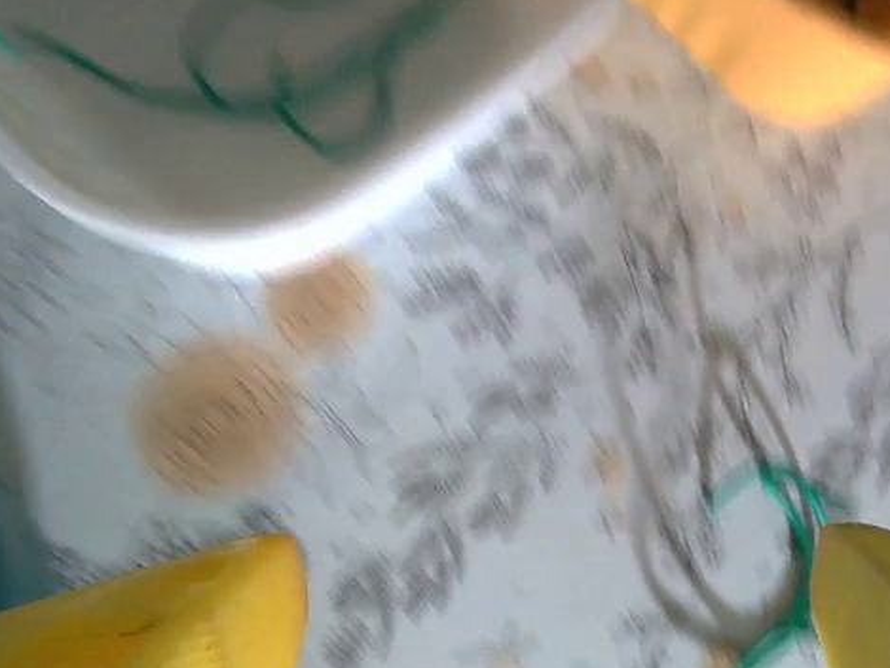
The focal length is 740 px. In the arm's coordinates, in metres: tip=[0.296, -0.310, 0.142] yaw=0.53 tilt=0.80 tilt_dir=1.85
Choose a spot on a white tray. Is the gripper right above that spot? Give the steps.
White tray: at (503, 88)
Going straight down, the gripper lands at: (453, 552)
Offset right in the picture ≈ 0.001 m
Offset up in the picture ≈ 0.103 m
Picture right, in the arm's axes = (cos(yaw), sin(yaw)) = (cos(0.53), sin(0.53)) = (0.863, 0.506)
Picture up, in the arm's axes = (-sin(yaw), cos(yaw)) = (-0.506, 0.863)
Move = offset right × picture right + offset up × picture up = 0.001 × (0.863, 0.506) + 0.103 × (-0.506, 0.863) = (-0.051, 0.089) m
New position = tip + move = (0.296, -0.310) + (-0.051, 0.089) = (0.245, -0.221) m
Length of the move = √((-0.051)² + 0.089²) = 0.103 m
Lined up (within 0.02 m)? 0.103 ≥ 0.02, so no
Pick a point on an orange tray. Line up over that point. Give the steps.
Orange tray: at (767, 59)
Going straight down, the gripper lands at: (453, 552)
Offset right in the picture ≈ 0.089 m
Offset up in the picture ≈ 0.145 m
Picture right, in the arm's axes = (cos(yaw), sin(yaw)) = (cos(0.53), sin(0.53)) = (0.863, 0.506)
Picture up, in the arm's axes = (-sin(yaw), cos(yaw)) = (-0.506, 0.863)
Move = offset right × picture right + offset up × picture up = 0.089 × (0.863, 0.506) + 0.145 × (-0.506, 0.863) = (0.003, 0.170) m
New position = tip + move = (0.296, -0.310) + (0.003, 0.170) = (0.299, -0.140) m
Length of the move = √(0.003² + 0.170²) = 0.170 m
Lined up to begin with (within 0.02 m)? 0.170 ≥ 0.02, so no
